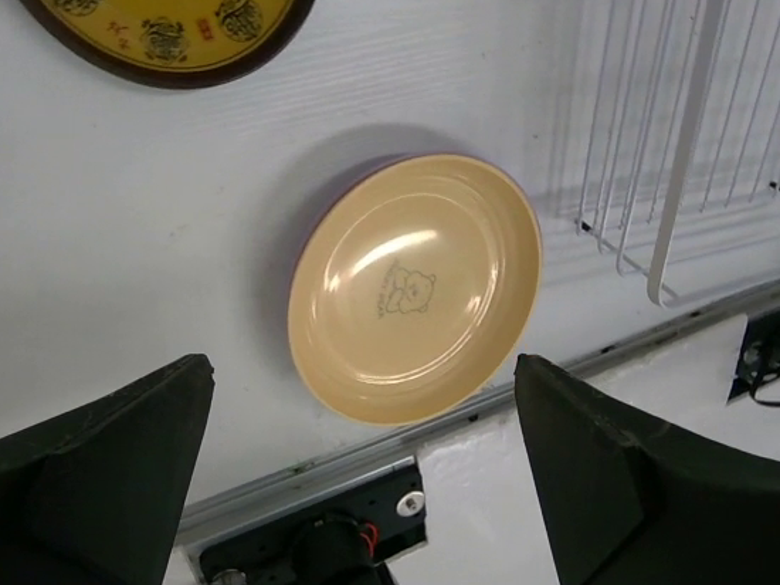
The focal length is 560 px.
Query: Turn this picture through a half turn: is the brown-and-yellow plate located at (165, 22) then on the right or left of it?
Result: Right
Query: Which way, right or left, should the brown-and-yellow plate located at (165, 22) be pushed, as seen from the camera, to bring it to the middle of the picture?
Result: Right
